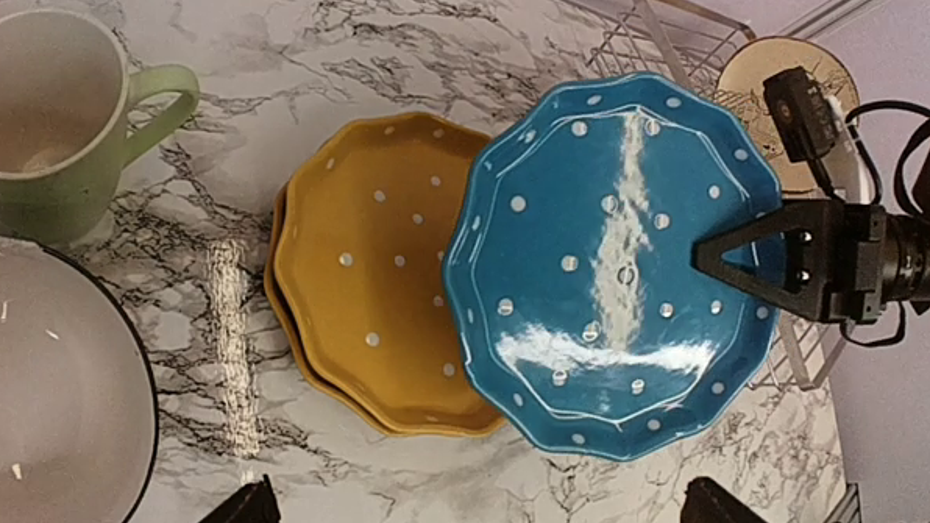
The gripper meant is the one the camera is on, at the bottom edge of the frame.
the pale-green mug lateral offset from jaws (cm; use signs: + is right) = -20.0
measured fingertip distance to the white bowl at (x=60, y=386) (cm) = 22.7
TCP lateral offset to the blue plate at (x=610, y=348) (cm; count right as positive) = 6.9
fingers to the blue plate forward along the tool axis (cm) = 15.0
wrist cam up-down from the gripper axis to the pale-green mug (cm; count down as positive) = -7.4
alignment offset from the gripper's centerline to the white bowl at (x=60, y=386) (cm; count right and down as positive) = [-20.2, 5.8]
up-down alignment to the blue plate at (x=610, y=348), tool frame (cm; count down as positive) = 7.0
